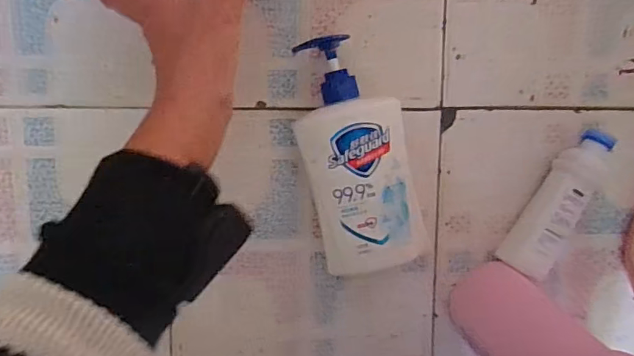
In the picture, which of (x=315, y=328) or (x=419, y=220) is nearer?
(x=419, y=220)

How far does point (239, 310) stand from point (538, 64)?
1.159 ft

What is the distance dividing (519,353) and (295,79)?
278 mm

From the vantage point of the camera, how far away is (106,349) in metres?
0.226

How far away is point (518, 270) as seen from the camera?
41.8 cm

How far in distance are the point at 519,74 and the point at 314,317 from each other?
0.292 m

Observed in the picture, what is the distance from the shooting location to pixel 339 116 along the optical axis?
15.06 inches

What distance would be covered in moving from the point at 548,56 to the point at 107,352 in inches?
16.46

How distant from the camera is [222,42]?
29.5cm

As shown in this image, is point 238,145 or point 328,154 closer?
point 328,154

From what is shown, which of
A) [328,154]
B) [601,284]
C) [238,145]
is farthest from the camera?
[601,284]

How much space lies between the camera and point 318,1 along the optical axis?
418mm

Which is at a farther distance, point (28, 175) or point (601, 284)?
point (601, 284)

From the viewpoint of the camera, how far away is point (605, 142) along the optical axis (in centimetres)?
42.6

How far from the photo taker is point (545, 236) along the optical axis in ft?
1.388

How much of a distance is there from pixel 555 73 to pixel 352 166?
212 millimetres

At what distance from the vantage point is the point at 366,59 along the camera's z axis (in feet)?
1.424

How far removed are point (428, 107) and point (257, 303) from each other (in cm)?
23.8

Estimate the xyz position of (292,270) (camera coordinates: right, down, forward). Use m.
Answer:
(-0.022, 0.085, 0.447)

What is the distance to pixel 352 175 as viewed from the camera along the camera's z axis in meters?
0.388

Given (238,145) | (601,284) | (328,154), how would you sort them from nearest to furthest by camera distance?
(328,154) → (238,145) → (601,284)

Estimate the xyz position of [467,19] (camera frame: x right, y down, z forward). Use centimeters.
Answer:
(13.4, -14.1, 43.3)

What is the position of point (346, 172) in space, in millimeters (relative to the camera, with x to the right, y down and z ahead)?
(24, -4, 388)
